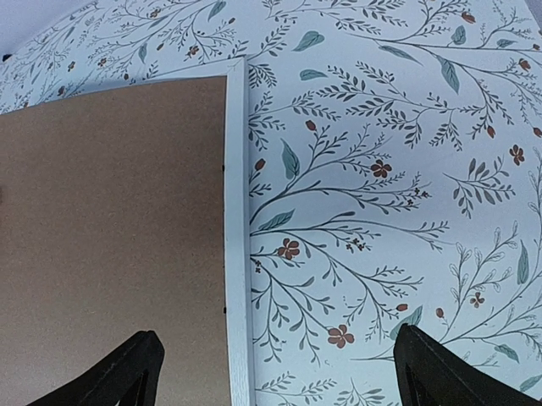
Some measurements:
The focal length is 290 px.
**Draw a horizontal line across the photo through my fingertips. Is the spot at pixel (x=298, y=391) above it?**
no

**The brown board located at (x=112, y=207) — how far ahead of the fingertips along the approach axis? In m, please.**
about 0.149 m

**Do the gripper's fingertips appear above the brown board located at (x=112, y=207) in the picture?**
no

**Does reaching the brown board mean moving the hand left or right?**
left

